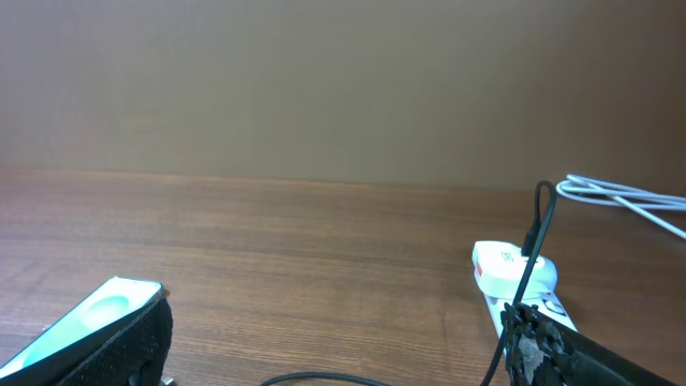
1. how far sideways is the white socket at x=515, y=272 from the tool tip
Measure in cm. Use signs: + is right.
16.2
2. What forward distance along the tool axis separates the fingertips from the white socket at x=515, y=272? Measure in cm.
19.1
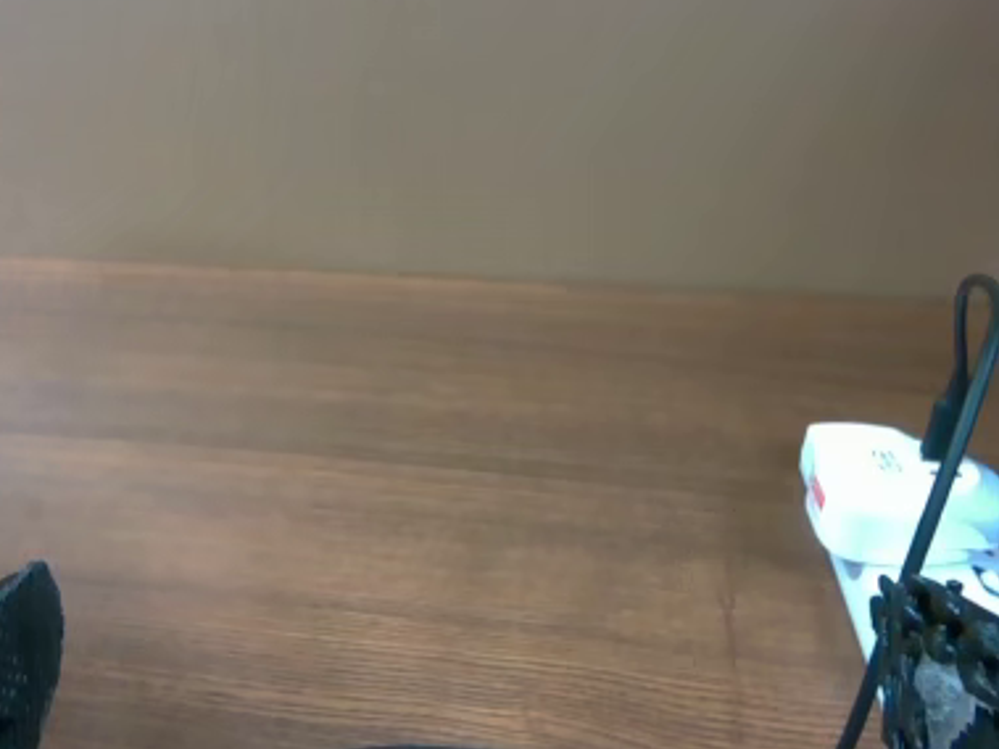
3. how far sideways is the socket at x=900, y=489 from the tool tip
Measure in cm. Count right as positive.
16.2
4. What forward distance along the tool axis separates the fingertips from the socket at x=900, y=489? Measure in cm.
19.6
